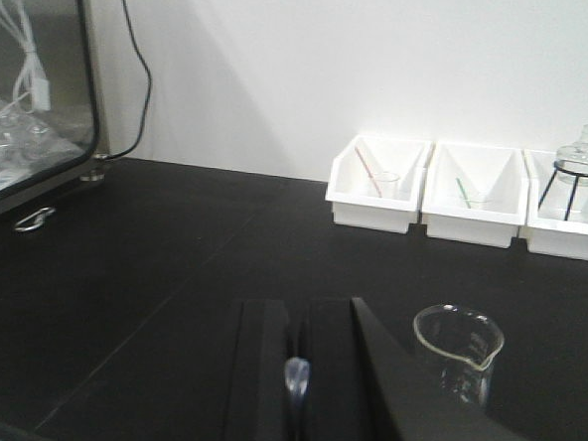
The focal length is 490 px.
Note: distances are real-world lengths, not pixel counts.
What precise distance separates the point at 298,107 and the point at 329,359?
3.209ft

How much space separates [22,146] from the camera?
90.3 centimetres

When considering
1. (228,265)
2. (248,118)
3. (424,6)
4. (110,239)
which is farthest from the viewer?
(248,118)

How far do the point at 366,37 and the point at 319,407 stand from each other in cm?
94.4

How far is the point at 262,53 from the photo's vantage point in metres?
1.012

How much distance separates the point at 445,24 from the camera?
2.890 feet

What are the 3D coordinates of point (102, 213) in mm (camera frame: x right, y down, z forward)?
(-358, -14, 922)

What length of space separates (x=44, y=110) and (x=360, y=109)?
2.004 ft

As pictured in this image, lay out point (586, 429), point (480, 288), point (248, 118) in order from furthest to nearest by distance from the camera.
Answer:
point (248, 118) > point (480, 288) > point (586, 429)

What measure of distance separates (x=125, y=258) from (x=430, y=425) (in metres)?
0.747

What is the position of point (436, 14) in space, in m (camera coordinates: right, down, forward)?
(0.258, -0.374, 0.879)

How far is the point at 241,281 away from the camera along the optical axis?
70.5 cm

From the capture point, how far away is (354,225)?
2.857 feet

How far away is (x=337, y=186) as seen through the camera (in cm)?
85.1

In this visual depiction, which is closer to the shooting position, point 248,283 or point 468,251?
point 248,283

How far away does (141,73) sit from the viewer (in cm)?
111.5

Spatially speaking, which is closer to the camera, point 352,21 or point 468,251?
point 468,251

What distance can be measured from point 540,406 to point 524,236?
36.6 cm

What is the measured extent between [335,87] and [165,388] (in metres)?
0.687

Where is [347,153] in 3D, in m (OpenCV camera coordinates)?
(0.098, -0.124, 0.895)

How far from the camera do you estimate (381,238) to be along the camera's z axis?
827 mm

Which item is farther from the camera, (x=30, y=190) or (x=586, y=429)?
(x=30, y=190)

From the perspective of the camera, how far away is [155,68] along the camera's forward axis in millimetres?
1102
